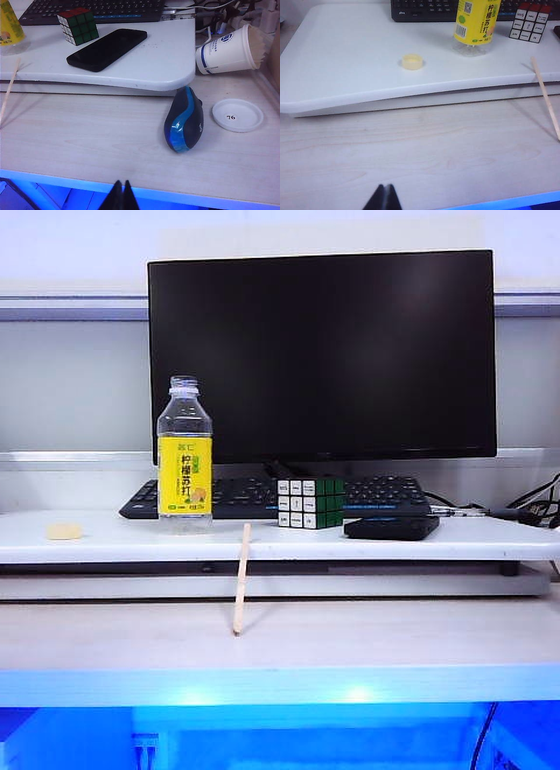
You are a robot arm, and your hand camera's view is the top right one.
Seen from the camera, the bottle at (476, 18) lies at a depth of 33.7cm.
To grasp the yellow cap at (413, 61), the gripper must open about 3.3cm.
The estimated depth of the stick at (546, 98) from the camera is 32.4cm.
